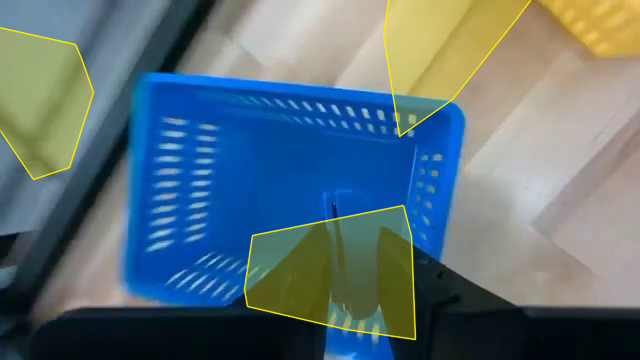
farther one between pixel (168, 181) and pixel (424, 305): Pixel (168, 181).
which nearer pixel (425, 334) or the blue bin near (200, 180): Pixel (425, 334).
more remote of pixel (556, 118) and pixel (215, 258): Pixel (215, 258).
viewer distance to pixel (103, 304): 26 cm.
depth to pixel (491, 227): 20 cm.
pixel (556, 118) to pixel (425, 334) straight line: 17 cm.
